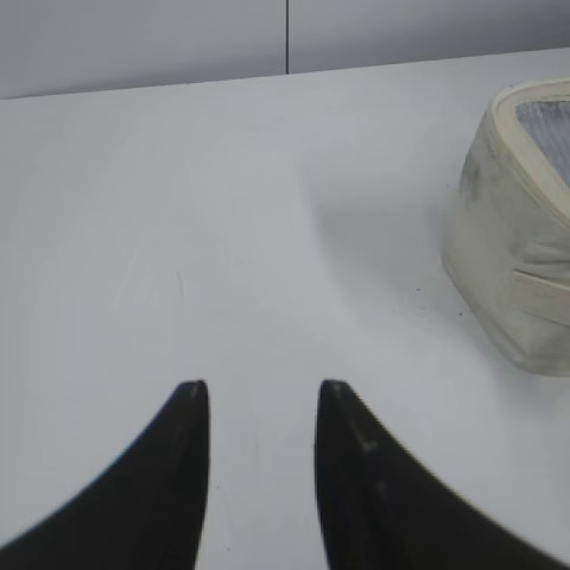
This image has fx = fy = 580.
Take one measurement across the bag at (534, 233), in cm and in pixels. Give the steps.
True size ≈ 19.1 cm
Endpoints: (534, 84), (534, 372)
Size in pixels = 372 - 84 = 288 px
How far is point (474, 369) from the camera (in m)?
0.415
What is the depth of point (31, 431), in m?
0.397
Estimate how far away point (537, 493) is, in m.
0.355
